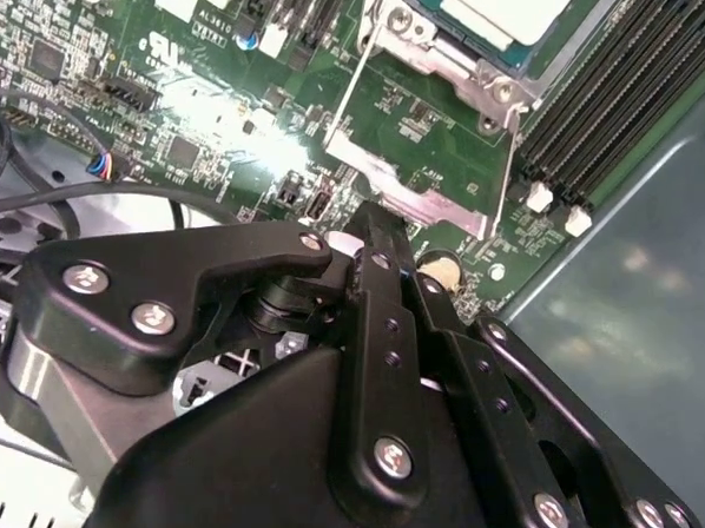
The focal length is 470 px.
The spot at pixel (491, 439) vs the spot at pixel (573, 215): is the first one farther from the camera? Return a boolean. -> false
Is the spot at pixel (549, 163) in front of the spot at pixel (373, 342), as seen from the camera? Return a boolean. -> false
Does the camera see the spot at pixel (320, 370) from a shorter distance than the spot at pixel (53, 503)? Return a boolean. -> true
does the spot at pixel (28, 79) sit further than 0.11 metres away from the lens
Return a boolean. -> true
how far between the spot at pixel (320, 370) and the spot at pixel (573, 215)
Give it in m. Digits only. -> 0.148
